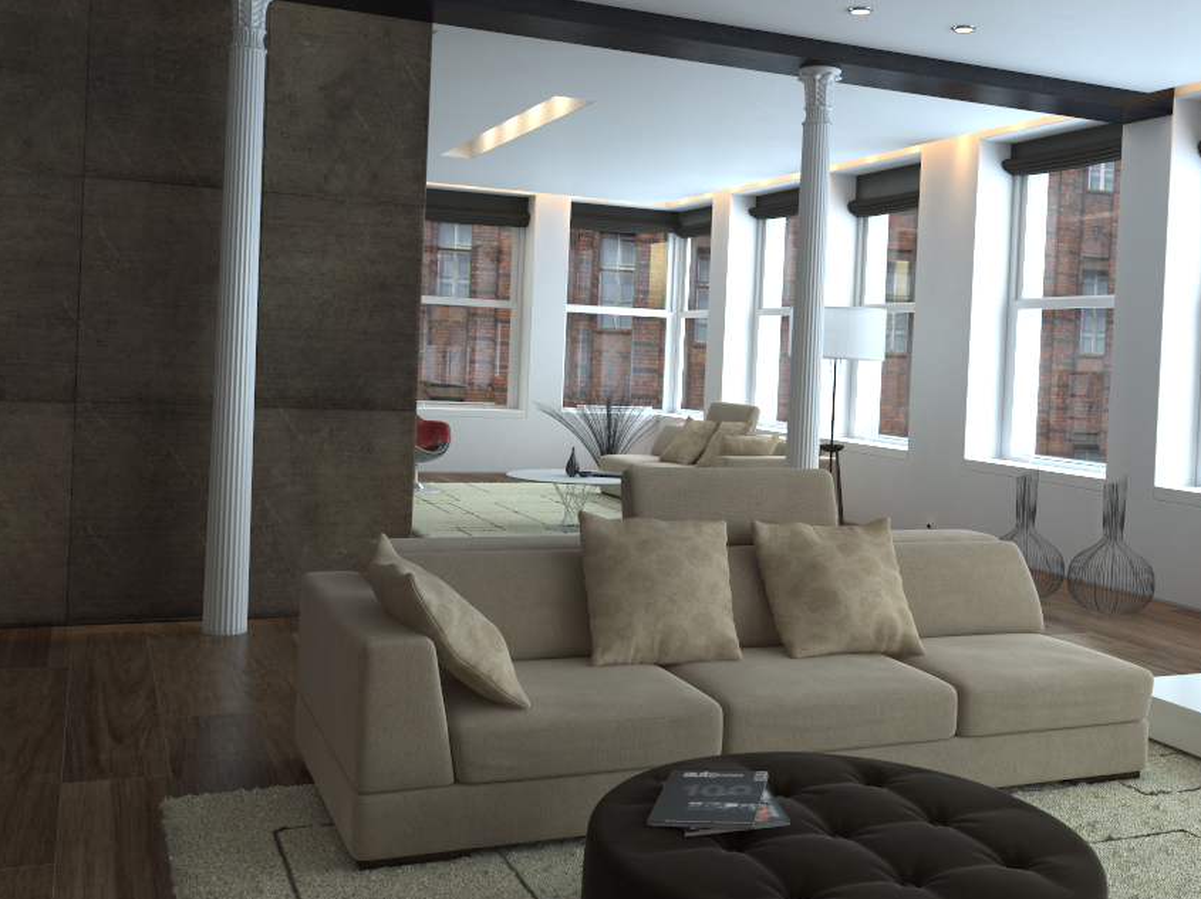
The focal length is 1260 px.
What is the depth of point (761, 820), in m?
2.671
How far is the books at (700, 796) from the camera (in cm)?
269.1
